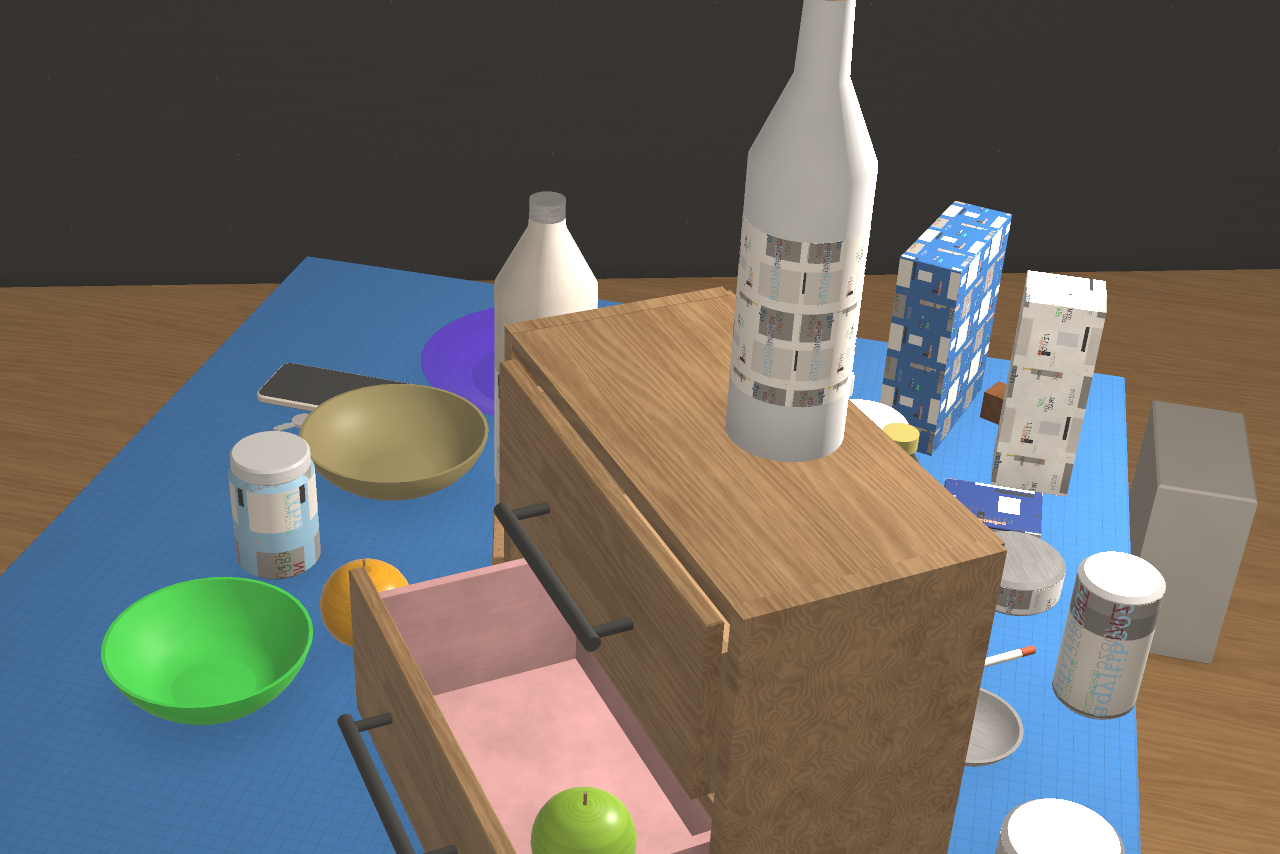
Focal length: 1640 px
* **depth order point (240, 342) vs the bowl at (207, 649) - farther:** point (240, 342)
* **estimated depth of the can at (1029, 575):** 140 centimeters
* **the jar at (274, 505) camera range:** 136 centimeters
* **range the bowl at (207, 649) to the box at (944, 319):** 73 centimeters
* **measured distance point (240, 449) to the can at (1029, 575):** 67 centimeters
* **camera-nearest of the box at (944, 319) and point (913, 109):** the box at (944, 319)
* **estimated 3D distance, the jar at (274, 505) to point (913, 109):** 274 centimeters
* **point (1106, 230) observed depth:** 403 centimeters
